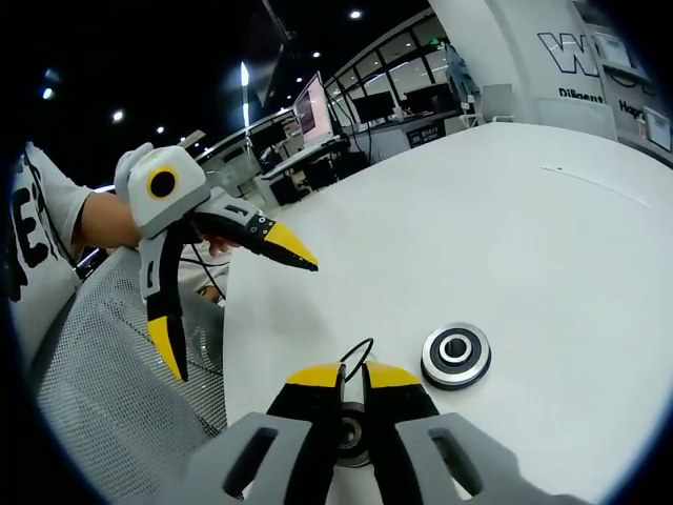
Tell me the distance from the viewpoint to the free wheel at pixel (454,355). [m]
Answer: Looks like 0.109 metres.
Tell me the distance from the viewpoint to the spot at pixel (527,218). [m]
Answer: Looks like 0.192 metres.
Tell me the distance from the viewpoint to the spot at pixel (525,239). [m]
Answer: Looks like 0.172 metres.
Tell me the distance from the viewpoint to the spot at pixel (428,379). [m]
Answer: Looks like 0.113 metres.
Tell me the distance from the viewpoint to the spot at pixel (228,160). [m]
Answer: Looks like 3.907 metres.
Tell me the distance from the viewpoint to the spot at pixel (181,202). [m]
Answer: Looks like 0.148 metres.
